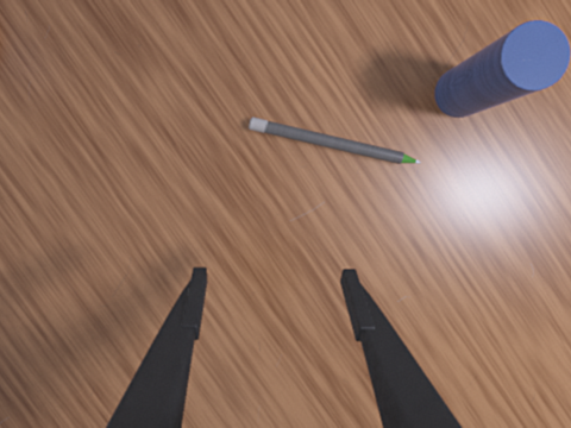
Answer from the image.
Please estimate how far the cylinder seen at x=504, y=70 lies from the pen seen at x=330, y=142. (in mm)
93 millimetres

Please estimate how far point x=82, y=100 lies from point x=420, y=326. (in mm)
268 millimetres

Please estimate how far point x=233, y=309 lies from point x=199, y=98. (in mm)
142 millimetres

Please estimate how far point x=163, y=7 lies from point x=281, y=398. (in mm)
270 millimetres

